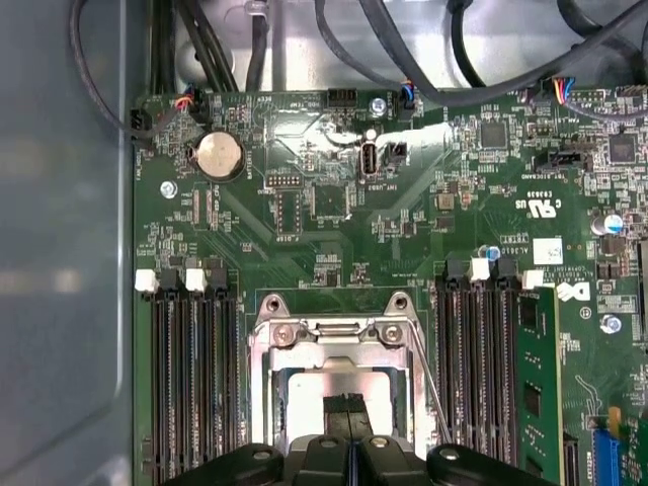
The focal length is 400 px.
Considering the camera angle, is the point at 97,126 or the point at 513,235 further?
the point at 513,235

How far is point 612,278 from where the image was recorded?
0.576 ft

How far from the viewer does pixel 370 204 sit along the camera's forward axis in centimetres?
17.9

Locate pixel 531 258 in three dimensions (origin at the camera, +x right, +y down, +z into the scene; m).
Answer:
(0.093, 0.005, 0.177)

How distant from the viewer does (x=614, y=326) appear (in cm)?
17.4

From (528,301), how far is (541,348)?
1.9 cm

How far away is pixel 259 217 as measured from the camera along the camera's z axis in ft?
0.587

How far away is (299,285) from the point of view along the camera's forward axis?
0.177 meters

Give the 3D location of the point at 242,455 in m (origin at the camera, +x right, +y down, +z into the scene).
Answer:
(-0.020, 0.054, 0.103)

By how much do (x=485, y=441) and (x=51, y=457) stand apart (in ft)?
0.537

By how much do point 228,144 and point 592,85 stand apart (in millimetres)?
167

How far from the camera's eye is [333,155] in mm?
180

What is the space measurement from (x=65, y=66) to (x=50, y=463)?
0.433ft

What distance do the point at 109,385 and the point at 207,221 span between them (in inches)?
3.08

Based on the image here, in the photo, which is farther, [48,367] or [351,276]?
[351,276]

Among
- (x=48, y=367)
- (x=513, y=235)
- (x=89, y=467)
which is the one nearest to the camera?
(x=48, y=367)

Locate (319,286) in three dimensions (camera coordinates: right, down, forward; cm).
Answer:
(-0.1, 1.7, 17.7)

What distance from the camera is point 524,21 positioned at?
196mm

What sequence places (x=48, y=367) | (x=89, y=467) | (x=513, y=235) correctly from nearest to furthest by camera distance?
(x=48, y=367)
(x=89, y=467)
(x=513, y=235)

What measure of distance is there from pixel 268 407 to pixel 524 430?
10.7 cm

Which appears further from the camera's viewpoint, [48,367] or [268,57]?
[268,57]

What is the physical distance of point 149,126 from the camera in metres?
0.176

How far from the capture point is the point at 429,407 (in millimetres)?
172
